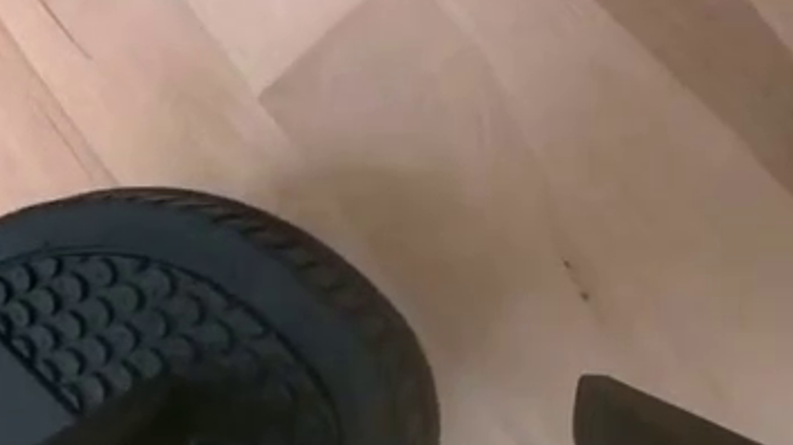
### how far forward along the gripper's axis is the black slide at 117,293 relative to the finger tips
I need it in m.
0.008 m

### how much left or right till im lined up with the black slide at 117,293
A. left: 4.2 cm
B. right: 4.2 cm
A

